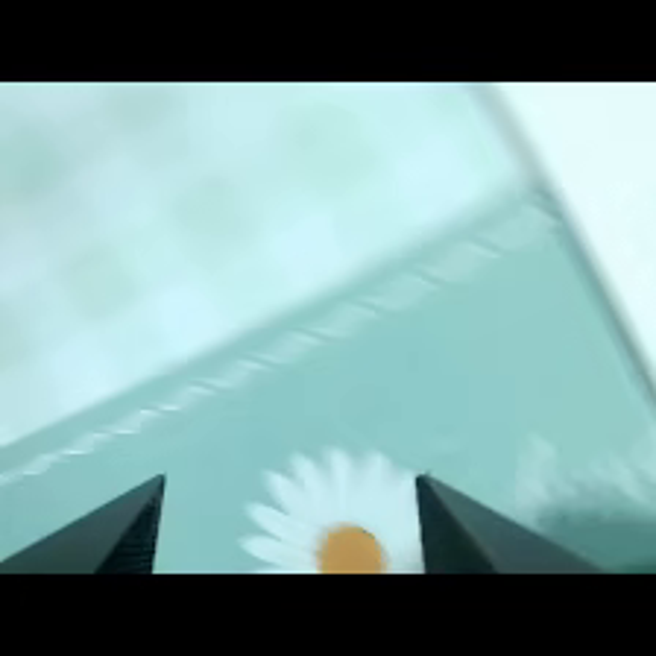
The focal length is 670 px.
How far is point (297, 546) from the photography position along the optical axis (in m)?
0.383

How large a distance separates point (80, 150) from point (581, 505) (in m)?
0.340

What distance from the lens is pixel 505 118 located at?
0.347 metres

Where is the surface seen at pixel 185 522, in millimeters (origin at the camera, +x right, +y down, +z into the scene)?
(-58, 93, 395)

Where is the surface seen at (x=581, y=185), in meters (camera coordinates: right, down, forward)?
(0.150, -0.091, 0.342)

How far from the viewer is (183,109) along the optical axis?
0.379m

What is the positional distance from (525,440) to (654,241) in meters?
0.117

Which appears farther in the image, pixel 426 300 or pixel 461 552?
pixel 426 300

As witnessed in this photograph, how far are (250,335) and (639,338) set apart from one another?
7.98 inches

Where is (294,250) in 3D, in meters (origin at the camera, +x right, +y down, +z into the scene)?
(0.005, -0.064, 0.373)

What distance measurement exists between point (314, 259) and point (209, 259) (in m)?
0.061

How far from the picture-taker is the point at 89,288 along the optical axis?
1.303ft

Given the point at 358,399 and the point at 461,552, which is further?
the point at 358,399

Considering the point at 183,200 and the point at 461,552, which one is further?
the point at 183,200

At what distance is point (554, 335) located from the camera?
0.348 meters

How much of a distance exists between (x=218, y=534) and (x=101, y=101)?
260 millimetres

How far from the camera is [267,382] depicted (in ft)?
1.248

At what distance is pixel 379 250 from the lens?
1.194ft

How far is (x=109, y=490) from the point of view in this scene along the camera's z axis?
0.403 m

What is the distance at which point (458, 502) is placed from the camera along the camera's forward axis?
0.172m

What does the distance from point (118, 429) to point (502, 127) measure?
0.270 m
